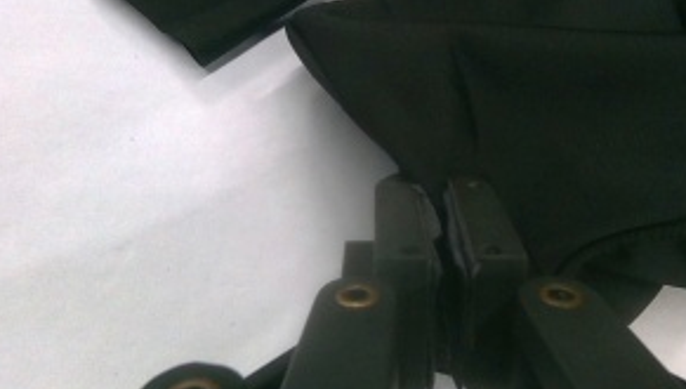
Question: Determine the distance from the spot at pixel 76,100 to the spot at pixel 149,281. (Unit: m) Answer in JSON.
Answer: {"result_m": 0.047}

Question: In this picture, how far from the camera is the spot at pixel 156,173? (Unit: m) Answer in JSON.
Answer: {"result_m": 0.123}

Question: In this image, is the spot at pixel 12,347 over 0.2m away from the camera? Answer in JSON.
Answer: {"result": false}

